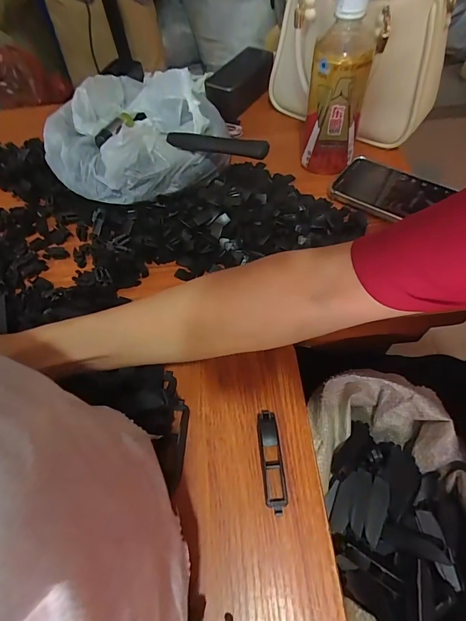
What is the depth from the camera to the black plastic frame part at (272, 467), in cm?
29.0
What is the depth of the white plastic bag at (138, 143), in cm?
45.1
